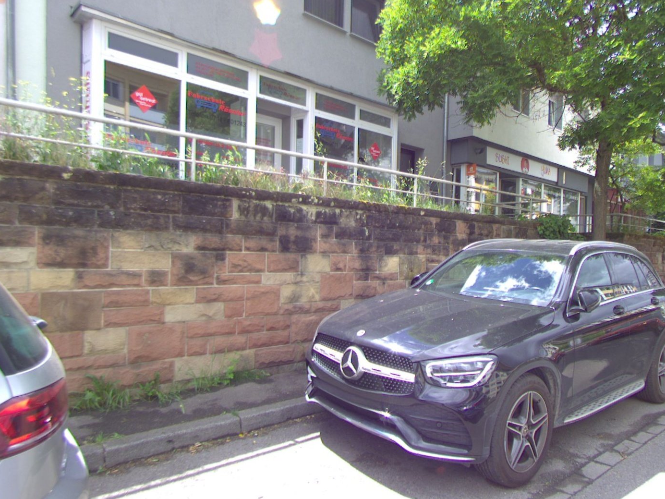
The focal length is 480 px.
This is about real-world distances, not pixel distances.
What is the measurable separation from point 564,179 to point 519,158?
3.39 m

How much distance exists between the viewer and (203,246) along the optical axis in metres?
4.47

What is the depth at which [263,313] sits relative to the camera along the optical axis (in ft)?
16.1

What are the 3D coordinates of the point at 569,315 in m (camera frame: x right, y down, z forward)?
(1.85, 0.49, 3.64)

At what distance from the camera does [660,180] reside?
12.5 metres

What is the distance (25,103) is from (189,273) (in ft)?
5.95

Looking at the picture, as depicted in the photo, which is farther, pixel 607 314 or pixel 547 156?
pixel 547 156

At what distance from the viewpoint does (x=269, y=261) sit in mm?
4924

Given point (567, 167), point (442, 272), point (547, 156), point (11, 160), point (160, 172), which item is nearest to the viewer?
point (11, 160)

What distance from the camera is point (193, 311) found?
14.6 ft

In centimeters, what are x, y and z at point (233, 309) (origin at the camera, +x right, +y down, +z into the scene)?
(-96, 56, 468)

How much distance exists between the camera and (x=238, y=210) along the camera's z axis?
4.68 metres

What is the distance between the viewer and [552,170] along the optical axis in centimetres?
1681

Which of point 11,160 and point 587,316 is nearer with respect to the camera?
point 587,316

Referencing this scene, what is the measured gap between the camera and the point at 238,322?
4.73 m

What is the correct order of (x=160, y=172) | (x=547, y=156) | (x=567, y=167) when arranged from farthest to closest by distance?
(x=567, y=167) > (x=547, y=156) > (x=160, y=172)

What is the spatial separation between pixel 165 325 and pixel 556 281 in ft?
11.1

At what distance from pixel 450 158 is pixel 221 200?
10.3 metres

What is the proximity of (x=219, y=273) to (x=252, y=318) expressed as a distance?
567 mm

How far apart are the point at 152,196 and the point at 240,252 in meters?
0.96

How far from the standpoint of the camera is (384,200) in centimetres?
646

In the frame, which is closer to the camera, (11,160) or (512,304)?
(512,304)

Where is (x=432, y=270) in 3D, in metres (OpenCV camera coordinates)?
(1.03, 0.21, 4.83)
